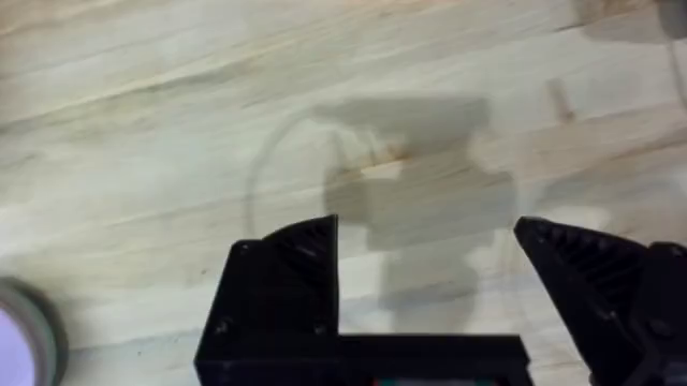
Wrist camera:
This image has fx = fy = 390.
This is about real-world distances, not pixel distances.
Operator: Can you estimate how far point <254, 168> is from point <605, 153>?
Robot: About 35.8 cm
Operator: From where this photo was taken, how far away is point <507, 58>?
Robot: About 38.8 cm
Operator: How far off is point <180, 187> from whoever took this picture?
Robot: About 43.4 cm
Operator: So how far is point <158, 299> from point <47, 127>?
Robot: About 23.2 cm
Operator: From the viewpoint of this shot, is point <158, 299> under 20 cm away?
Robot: No
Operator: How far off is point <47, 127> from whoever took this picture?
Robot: About 44.1 cm
